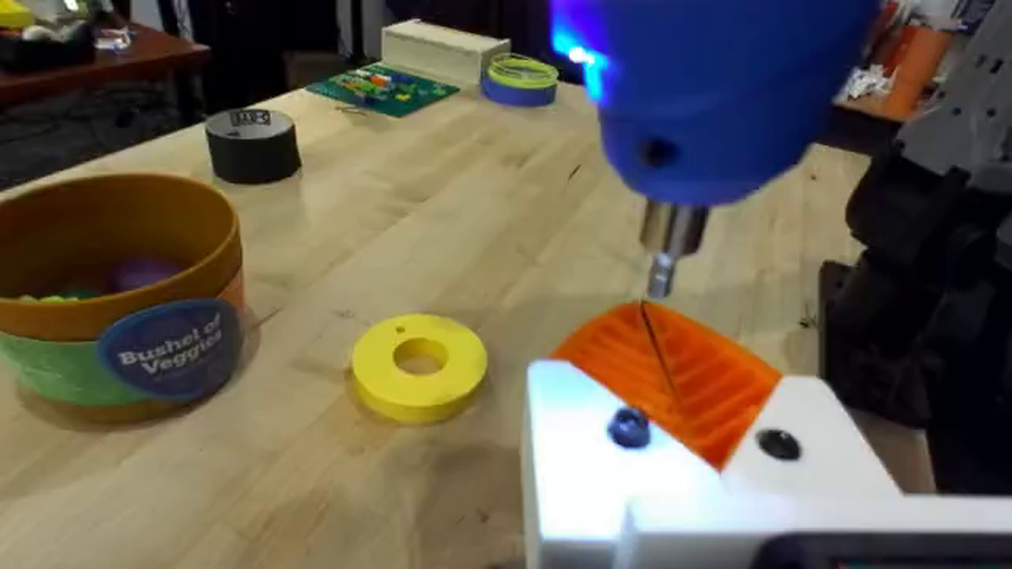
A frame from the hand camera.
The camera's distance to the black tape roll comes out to 57 centimetres.
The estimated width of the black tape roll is 8 centimetres.
